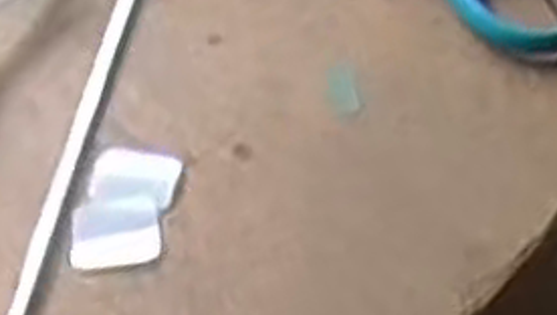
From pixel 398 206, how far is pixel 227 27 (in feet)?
0.278

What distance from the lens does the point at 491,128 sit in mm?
409

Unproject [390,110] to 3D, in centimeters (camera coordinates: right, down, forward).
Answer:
(3.3, -1.4, 41.5)

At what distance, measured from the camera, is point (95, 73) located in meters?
0.431

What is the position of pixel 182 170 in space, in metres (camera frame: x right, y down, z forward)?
(-0.028, 0.004, 0.408)

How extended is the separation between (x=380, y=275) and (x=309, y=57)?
3.11 inches

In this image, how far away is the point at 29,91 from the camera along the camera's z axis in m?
0.429

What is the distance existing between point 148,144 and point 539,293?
0.447 feet

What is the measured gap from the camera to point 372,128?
0.412 meters

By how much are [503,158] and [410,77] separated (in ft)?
0.131

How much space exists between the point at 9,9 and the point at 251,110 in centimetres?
8.9

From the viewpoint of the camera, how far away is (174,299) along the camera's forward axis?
15.15 inches

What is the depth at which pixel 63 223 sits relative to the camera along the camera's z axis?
40.0cm

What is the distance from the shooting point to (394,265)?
0.384 metres

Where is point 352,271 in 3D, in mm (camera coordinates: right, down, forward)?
(20, 31, 385)

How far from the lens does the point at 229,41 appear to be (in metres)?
0.434

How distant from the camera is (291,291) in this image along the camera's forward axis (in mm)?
383
